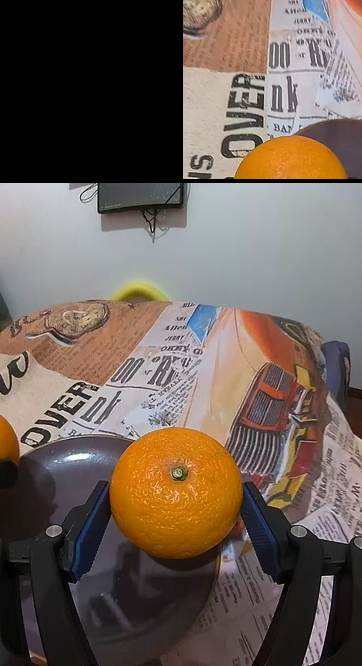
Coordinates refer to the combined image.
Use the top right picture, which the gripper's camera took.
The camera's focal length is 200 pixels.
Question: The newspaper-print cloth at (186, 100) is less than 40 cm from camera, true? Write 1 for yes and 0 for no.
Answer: 1

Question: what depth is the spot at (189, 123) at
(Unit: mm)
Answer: approx. 203 mm

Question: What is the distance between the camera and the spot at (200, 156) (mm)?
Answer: approx. 178 mm

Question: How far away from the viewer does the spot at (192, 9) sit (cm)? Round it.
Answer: approx. 33 cm

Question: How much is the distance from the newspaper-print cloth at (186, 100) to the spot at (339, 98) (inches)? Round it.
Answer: approx. 7 in

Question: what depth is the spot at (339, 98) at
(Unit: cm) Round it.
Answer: approx. 25 cm

